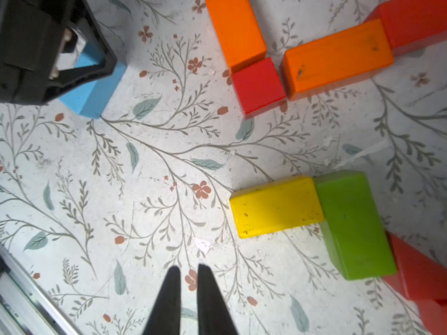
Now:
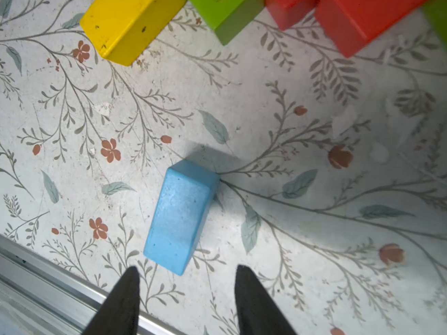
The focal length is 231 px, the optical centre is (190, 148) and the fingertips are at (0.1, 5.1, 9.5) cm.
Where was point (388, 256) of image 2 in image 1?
out of view
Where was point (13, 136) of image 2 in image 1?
[99, 215]
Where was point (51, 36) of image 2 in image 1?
[177, 160]
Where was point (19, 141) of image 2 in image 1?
[103, 223]
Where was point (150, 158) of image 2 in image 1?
[231, 308]
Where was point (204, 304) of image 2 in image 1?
out of view
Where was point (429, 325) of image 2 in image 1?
out of view
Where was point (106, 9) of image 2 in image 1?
[259, 208]
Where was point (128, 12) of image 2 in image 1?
[279, 222]
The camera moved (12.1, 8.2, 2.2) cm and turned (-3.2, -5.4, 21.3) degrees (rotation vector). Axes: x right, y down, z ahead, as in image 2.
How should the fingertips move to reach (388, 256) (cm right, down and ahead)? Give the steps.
Match in image 1: out of view, so can't triangulate
Estimated depth ≈ 12.8 cm
Right of the camera ≈ 11.0 cm
Down from the camera ≈ 5.6 cm
From the fingertips = (right, down, depth) - fingertips = (11.0, 5.6, 12.8) - (0.1, 5.1, 9.5) = (10.9, 0.5, 3.3) cm
Between the fingers? no
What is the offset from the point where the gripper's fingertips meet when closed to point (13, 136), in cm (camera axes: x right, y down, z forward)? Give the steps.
Match in image 1: (99, 215)
Lens distortion: small
With the camera's turn undone = (99, 215) rotated by (3.2, 5.4, -21.3) degrees = (151, 223)
Disparity in x = 151 - 13 = 138 px
Pixels from centre = 151 - 190 = -39 px
Depth = (focal length × move right - pixels from centre × move ahead) / disparity = (231 × 12.1 - (-39) × 2.2) / 138 = (2795.1 - (-85.8)) / 138 = 2880.9 / 138 = 20.9 cm
Right of the camera = (x - centre x) × depth / focal length = (13 - 190) × 20.9 / 231 = -16.0 cm
Down from the camera = (y - centre y) × depth / focal length = (136 - 148) × 20.9 / 231 = -1.1 cm
From the fingertips = (right, down, depth) - fingertips = (-16.0, -1.1, 20.9) - (0.1, 5.1, 9.5) = (-16.1, -6.2, 11.4) cm
Between the fingers? no
